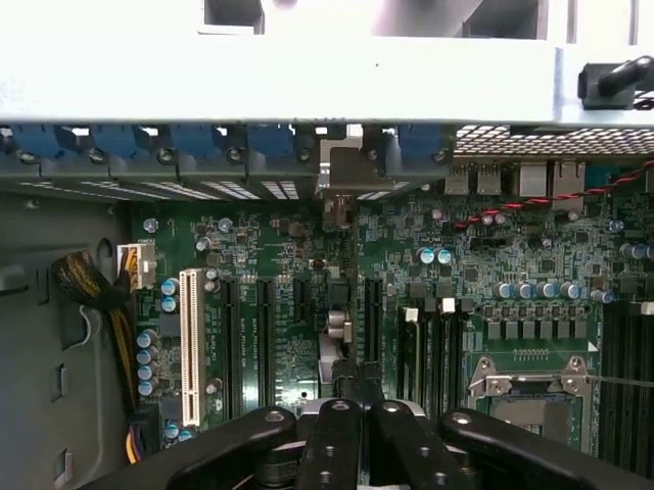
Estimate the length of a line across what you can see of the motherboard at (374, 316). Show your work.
Actual size ≈ 27.5 cm
Edge pixels: (136, 312), (602, 321)
Apparent size = √((602 − 136)² + (321 − 312)²) = 466 px
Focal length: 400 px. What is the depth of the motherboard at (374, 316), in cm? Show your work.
Depth = focal length × actual size / apparent size = 400 × 27.5 / 466 = 23.6 cm
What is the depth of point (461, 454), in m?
0.09
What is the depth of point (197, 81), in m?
0.08
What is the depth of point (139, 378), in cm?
22.7
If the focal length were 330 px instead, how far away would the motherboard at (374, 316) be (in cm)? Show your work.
Depth = focal length × actual size / apparent size = 330 × 27.5 / 466 = 19.5 cm
